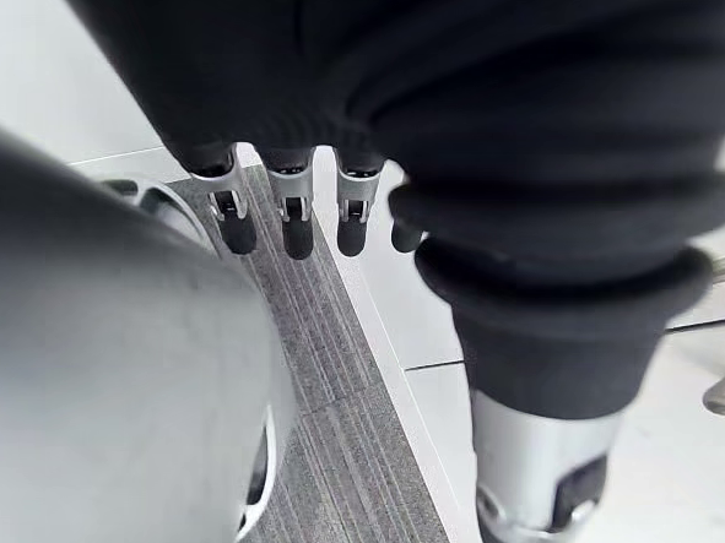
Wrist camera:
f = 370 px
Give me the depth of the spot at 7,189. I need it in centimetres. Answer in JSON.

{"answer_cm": 10.0}

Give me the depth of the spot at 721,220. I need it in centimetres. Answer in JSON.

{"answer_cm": 6.3}

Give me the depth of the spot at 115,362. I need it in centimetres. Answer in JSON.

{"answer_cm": 9.9}

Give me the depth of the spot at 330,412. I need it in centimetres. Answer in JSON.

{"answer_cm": 56.6}

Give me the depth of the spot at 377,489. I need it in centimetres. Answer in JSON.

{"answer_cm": 55.9}

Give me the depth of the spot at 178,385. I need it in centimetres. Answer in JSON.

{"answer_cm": 12.0}

